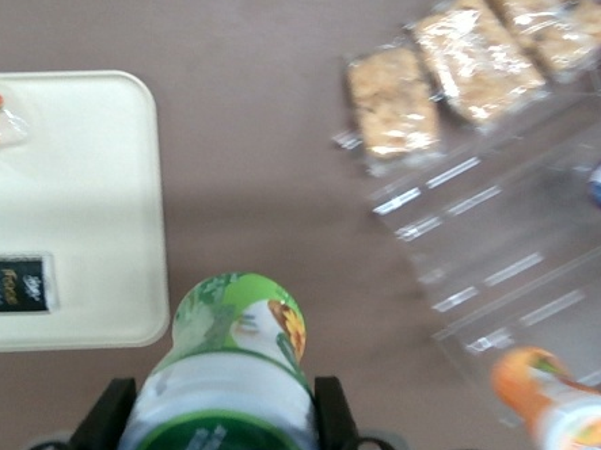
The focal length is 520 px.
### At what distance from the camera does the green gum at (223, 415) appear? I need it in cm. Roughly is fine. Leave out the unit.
12

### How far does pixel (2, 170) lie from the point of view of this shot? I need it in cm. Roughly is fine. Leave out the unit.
47

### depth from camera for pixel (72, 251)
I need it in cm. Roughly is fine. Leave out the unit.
49

